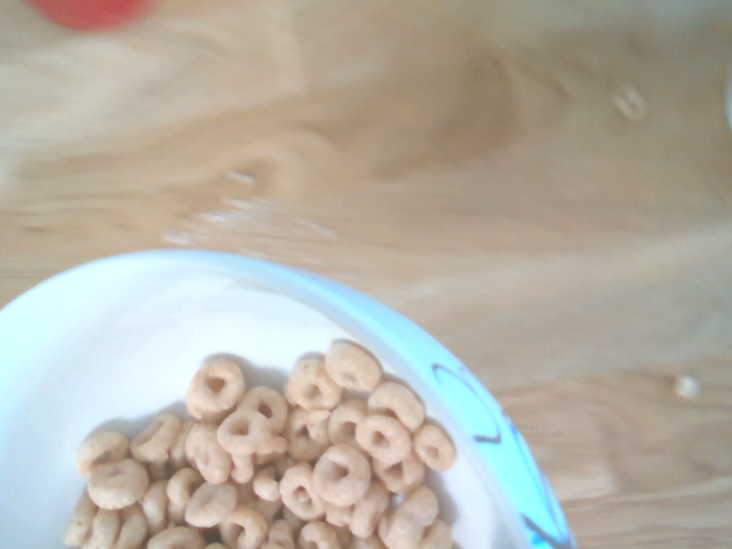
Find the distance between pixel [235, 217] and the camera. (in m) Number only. 0.329
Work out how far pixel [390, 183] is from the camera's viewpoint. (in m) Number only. 0.322
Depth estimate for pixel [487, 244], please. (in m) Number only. 0.313
